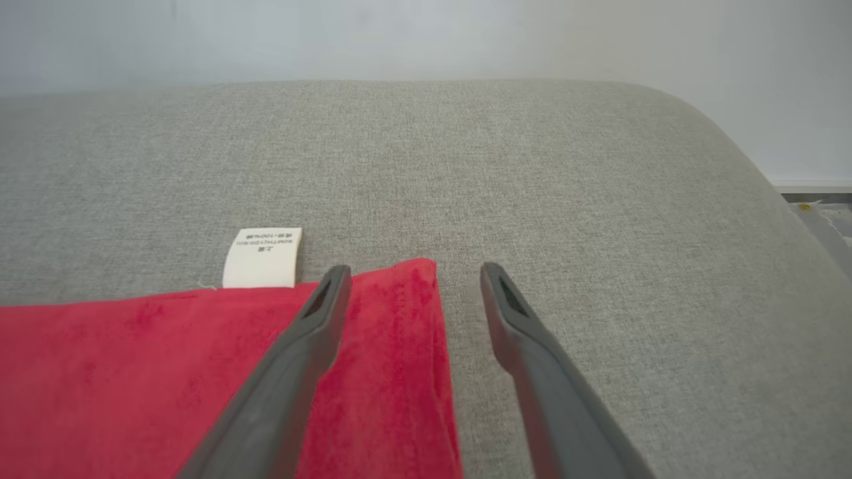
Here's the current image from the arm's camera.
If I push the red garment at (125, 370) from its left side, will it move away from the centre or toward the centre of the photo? Toward the centre.
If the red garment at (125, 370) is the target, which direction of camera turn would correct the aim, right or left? Left.
